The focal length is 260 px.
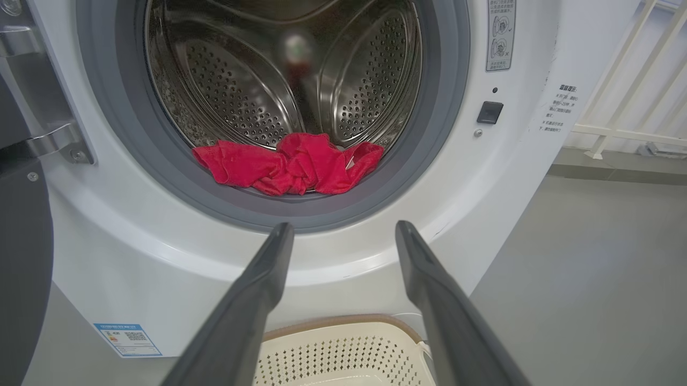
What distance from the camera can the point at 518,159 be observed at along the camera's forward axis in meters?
0.293

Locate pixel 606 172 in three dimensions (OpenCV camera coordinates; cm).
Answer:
(125.9, -16.1, 121.4)

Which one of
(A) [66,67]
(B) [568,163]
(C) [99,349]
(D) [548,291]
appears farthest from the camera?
(B) [568,163]

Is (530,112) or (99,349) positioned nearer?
(530,112)

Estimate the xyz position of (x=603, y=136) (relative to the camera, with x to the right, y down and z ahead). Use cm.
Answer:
(133.1, -35.7, 129.3)

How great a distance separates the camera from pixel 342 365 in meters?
0.501

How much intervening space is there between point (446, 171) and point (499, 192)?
0.072 metres

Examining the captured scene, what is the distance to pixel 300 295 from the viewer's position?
42.2 centimetres

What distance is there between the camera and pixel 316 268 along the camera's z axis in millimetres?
394

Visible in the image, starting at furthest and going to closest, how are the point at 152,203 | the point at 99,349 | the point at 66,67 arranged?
the point at 99,349
the point at 152,203
the point at 66,67

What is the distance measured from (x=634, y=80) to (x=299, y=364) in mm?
1798

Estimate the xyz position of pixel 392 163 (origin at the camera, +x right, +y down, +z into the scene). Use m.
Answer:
(0.057, -0.052, 0.321)

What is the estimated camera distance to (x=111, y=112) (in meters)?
0.254

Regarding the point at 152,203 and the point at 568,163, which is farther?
the point at 568,163

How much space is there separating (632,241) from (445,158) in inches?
46.90

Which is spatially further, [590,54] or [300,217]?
[300,217]

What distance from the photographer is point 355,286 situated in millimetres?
424

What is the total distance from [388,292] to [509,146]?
11.06 inches

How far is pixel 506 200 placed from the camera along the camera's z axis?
32.9 centimetres

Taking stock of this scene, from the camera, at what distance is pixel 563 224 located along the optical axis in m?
1.004

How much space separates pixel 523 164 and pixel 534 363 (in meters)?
0.513

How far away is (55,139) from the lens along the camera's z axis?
22.9cm
